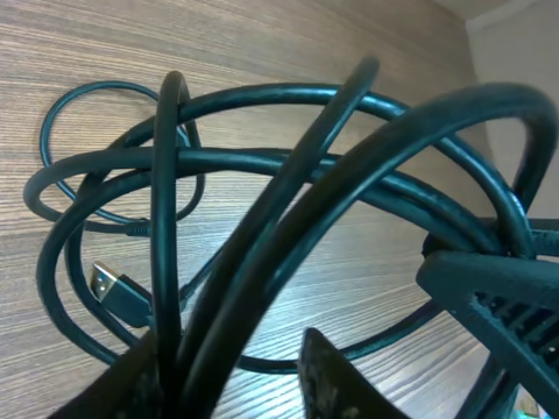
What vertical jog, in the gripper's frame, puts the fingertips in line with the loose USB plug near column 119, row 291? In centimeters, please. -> down 2.5 cm
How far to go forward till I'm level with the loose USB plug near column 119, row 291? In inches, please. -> 2.1 in
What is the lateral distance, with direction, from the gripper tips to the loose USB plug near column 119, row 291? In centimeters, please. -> left 4.9 cm
